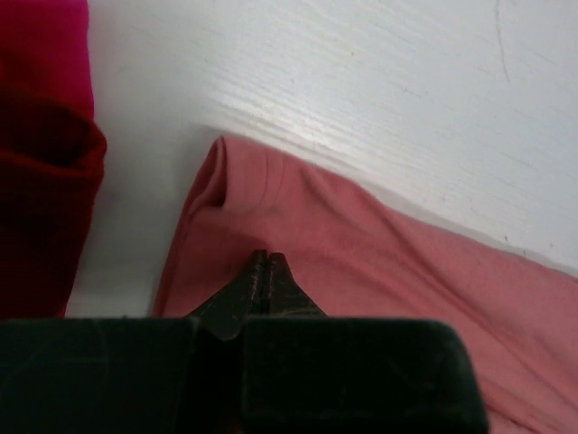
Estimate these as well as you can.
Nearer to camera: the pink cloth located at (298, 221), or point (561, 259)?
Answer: pink cloth located at (298, 221)
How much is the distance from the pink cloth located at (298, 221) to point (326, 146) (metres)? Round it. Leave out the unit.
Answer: 0.04
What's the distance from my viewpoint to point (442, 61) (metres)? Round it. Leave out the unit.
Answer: 0.15
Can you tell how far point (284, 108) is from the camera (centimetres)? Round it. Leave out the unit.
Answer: 14
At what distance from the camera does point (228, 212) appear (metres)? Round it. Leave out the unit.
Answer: 0.13
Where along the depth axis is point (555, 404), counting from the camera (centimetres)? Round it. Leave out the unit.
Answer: 20
